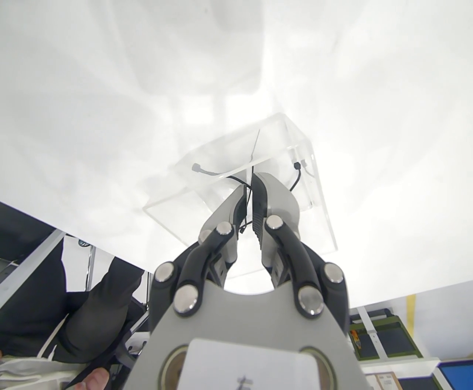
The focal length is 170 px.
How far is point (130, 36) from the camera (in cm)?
8.0
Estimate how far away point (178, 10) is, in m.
0.075
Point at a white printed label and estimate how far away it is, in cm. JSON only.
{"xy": [212, 365], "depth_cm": 4.4}
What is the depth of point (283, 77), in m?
0.091
